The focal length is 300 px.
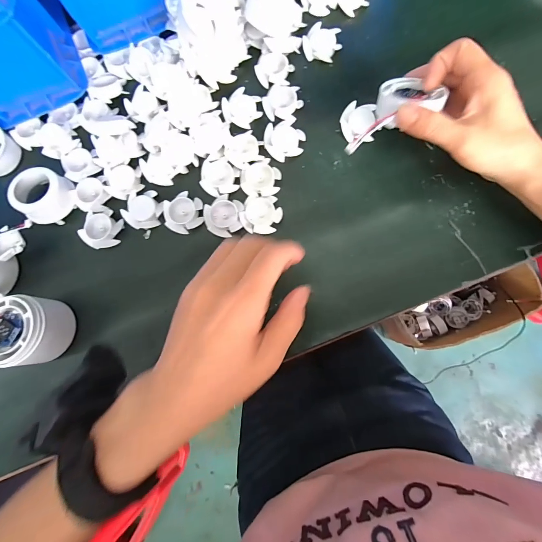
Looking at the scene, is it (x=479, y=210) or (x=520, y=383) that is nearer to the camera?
(x=479, y=210)

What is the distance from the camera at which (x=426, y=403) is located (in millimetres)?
443

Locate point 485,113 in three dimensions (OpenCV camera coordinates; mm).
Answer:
(165, -122, 218)

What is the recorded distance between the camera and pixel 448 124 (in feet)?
0.73

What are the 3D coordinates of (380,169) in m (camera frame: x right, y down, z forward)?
(0.112, -0.104, 0.294)

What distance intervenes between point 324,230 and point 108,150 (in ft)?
0.79

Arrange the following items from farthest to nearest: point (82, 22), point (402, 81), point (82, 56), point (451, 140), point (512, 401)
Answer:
point (512, 401) > point (82, 56) > point (82, 22) > point (402, 81) > point (451, 140)

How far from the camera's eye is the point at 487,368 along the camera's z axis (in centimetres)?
93.8

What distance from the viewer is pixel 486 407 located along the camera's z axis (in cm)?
92.7

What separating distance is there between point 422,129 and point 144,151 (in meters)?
0.27

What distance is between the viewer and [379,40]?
0.31 metres

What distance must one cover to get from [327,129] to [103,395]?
30.6 centimetres

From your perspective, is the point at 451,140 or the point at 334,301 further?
the point at 334,301

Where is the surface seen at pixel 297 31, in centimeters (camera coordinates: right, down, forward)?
(3.1, -27.4, 32.2)

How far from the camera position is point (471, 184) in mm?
283

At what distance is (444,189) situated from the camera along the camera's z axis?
0.28m

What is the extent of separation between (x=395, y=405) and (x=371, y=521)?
22.7 centimetres

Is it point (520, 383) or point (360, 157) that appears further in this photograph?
point (520, 383)

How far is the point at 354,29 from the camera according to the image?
31.7cm

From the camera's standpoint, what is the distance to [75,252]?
1.028 feet

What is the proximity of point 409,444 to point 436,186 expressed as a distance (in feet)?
1.06

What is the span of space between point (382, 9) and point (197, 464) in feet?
3.79

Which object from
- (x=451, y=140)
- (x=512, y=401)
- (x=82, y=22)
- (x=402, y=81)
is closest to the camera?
(x=451, y=140)
